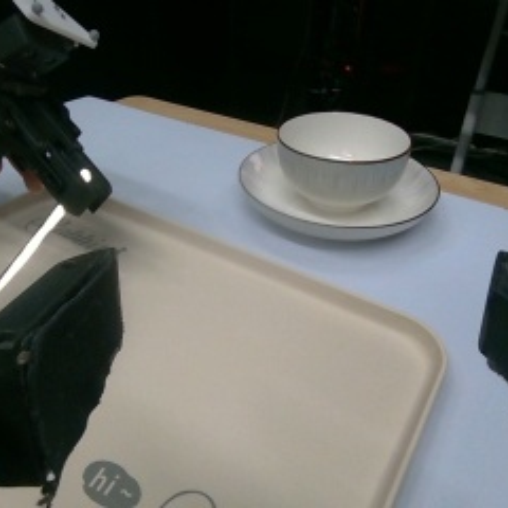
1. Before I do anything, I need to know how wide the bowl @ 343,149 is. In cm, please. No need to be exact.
10 cm
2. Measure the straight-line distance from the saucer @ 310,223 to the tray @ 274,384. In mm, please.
145 mm
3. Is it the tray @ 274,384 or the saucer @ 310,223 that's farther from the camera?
The saucer
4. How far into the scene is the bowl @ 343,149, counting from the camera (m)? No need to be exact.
0.44 m
